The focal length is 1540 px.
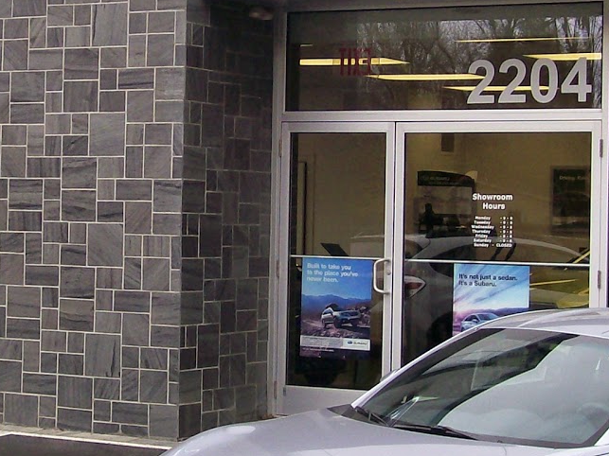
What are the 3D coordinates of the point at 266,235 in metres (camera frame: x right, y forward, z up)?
(-0.32, 12.88, -0.06)

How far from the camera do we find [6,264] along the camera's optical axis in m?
12.3

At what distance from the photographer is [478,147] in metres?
12.2

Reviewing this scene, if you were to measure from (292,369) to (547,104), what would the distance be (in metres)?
3.04

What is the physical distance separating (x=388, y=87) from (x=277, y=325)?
219 centimetres

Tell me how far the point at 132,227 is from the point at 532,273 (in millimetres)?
3117

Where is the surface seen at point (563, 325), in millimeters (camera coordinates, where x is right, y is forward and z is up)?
(1183, 7245, -448)

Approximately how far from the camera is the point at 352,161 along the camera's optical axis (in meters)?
12.7

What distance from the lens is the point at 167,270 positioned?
38.5 feet

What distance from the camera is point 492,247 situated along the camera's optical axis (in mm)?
12239

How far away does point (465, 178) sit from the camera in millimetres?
12294

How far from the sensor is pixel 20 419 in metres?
12.3

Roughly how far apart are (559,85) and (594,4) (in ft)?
2.19

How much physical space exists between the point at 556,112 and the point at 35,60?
411 cm

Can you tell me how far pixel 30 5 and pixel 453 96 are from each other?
3454mm

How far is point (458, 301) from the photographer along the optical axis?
12309mm

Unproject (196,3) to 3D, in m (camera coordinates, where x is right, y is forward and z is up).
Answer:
(-0.83, 11.81, 1.74)

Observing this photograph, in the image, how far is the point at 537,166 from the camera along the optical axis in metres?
12.1
